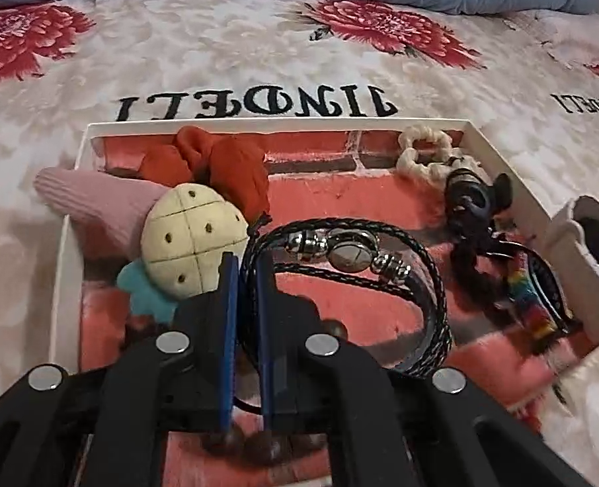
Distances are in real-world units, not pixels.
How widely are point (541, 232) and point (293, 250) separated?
9.81 inches

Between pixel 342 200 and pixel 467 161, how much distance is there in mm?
116

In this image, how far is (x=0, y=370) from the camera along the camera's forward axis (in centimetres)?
16.5

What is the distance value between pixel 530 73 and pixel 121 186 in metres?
0.657

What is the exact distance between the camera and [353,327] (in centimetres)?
23.0

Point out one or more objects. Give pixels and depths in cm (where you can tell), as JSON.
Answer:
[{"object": "black braided bracelet", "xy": [425, 272]}, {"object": "white tray", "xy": [66, 272], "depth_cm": 18.2}]

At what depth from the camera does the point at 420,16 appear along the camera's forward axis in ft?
2.142

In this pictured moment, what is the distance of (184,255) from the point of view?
193 mm

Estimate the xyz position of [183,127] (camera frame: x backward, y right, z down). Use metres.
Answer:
(-0.267, -0.080, -0.080)

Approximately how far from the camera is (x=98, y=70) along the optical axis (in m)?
0.364

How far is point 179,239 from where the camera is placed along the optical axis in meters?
0.192

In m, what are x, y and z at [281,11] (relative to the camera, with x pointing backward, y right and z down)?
(-0.546, -0.021, -0.347)

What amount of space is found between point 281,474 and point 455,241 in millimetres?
199

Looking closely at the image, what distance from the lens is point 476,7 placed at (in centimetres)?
70.2

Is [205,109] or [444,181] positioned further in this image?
[205,109]

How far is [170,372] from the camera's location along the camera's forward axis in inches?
2.92
